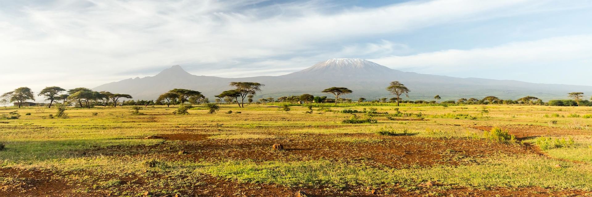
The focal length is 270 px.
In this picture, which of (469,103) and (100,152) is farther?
(469,103)

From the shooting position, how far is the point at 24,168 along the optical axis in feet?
23.4

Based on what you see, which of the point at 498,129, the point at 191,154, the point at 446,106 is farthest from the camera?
the point at 446,106

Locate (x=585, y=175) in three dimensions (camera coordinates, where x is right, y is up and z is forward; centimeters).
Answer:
(670, -179, 618)

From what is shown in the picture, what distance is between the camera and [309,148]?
10234mm

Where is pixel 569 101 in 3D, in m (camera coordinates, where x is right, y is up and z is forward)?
(58.23, -0.62, 56.97)

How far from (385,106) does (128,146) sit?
48.7 m

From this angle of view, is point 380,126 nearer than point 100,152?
No

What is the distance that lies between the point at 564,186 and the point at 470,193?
2.10m

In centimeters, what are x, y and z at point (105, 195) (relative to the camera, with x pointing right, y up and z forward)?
(-365, -187, 512)

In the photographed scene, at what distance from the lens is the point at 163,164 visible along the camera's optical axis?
24.7 feet

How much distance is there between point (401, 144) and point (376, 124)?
8.25m

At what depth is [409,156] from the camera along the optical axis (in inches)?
349

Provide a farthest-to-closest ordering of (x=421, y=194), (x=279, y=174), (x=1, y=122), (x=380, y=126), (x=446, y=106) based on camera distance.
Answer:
(x=446, y=106) > (x=1, y=122) > (x=380, y=126) > (x=279, y=174) > (x=421, y=194)

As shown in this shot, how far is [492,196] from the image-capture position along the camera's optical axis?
504cm

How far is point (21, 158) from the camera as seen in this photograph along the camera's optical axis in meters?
8.41

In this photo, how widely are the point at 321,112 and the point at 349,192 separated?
28.6 meters

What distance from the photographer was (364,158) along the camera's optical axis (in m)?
8.34

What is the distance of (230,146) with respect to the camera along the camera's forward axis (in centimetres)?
1079

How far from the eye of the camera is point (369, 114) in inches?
1142

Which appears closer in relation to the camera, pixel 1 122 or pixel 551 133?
pixel 551 133

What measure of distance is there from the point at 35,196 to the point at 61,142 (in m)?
8.10

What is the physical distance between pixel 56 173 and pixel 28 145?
249 inches
